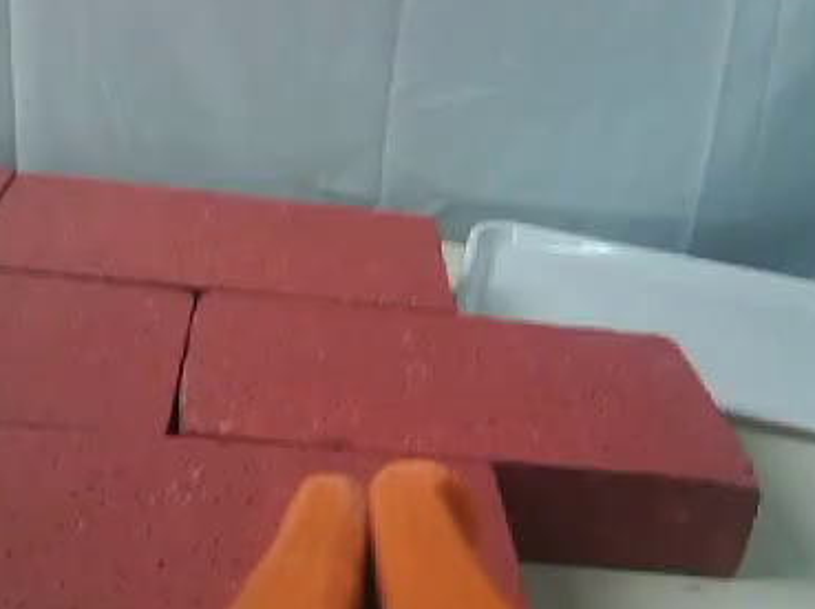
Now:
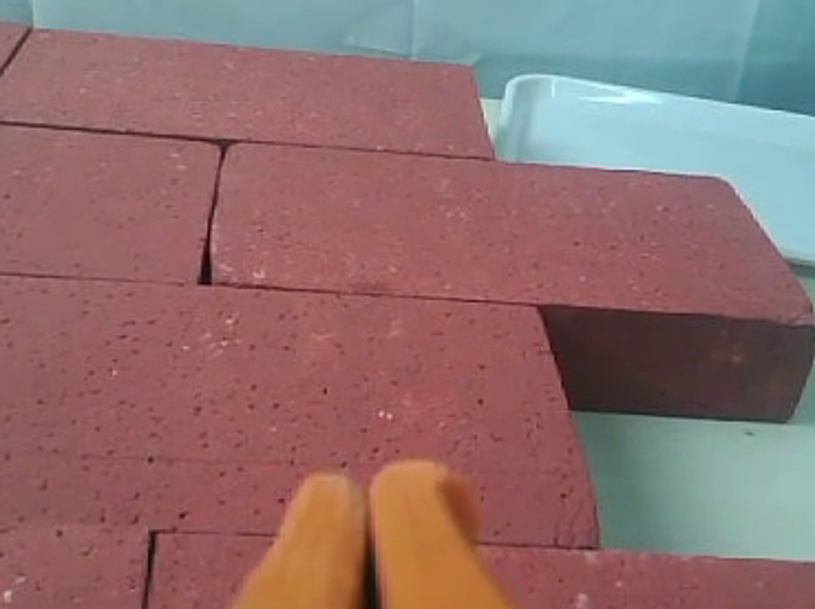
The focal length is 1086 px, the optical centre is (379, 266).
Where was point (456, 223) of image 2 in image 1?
[416, 376]
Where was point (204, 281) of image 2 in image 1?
[172, 432]
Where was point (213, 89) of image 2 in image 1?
[188, 237]
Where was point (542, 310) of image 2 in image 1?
[496, 466]
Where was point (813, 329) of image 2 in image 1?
[753, 490]
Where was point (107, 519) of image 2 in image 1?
out of view
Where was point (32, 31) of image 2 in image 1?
[16, 176]
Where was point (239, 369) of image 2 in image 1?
[203, 522]
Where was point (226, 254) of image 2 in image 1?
[194, 405]
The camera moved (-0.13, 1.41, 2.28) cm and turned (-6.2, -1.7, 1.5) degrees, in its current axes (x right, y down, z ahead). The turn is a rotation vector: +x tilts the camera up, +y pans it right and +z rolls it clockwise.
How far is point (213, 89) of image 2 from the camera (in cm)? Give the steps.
Match in image 1: (188, 237)
Lens distortion: small
Corrected for the turn = (188, 237) rotated by (6.2, 1.7, -1.5) degrees = (217, 124)
Disparity in y = 124 - 89 = 35 px
Pixels from centre = 124 - 266 = -142 px
Depth = (focal length · move down - pixels from centre · move ahead) / disparity = (1086 · 1.41 - (-142) · 2.28) / 35 = (1531.26 - (-323.76)) / 35 = 1855.02 / 35 = 53.0 cm
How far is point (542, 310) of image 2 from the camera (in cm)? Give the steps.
Match in image 1: (496, 466)
Lens distortion: small
Corrected for the turn = (496, 466) rotated by (6.2, 1.7, -1.5) degrees = (531, 343)
Disparity in y = 343 - 310 = 33 px
Pixels from centre = 343 - 266 = 77 px
Depth = (focal length · move down - pixels from centre · move ahead) / disparity = (1086 · 1.41 - 77 · 2.28) / 33 = (1531.26 - 175.56) / 33 = 1355.7 / 33 = 41.1 cm
